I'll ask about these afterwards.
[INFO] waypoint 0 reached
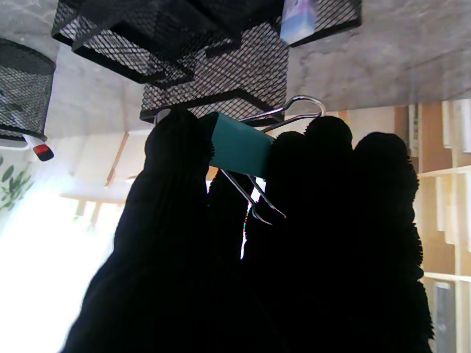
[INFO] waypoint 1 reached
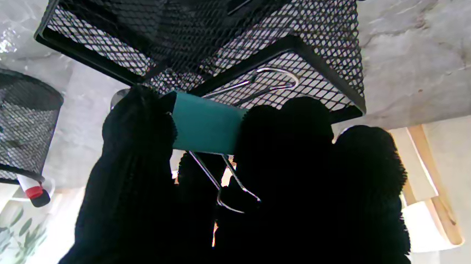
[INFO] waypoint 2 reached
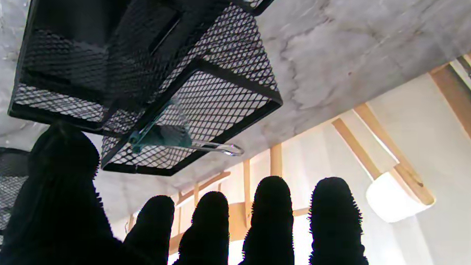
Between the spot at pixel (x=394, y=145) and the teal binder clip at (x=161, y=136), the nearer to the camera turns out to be the teal binder clip at (x=161, y=136).
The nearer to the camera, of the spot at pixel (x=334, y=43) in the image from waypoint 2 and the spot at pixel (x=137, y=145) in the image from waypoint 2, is the spot at pixel (x=137, y=145) in the image from waypoint 2.
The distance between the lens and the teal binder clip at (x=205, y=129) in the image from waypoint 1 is 12.4 centimeters.
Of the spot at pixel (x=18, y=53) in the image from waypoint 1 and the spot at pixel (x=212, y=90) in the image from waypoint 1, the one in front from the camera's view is the spot at pixel (x=212, y=90) in the image from waypoint 1.
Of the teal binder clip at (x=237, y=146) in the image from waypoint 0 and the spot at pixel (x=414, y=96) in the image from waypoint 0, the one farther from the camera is the spot at pixel (x=414, y=96) in the image from waypoint 0.
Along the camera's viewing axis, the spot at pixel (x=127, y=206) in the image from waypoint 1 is 7.9 centimeters out.
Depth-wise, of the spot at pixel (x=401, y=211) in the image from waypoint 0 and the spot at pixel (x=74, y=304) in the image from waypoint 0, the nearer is the spot at pixel (x=401, y=211) in the image from waypoint 0.
